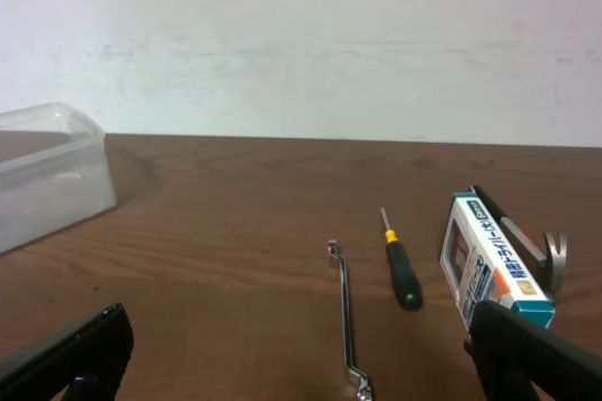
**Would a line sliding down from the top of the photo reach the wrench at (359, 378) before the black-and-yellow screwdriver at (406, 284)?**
No.

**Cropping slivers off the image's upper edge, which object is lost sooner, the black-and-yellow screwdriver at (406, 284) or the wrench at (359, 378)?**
The black-and-yellow screwdriver.

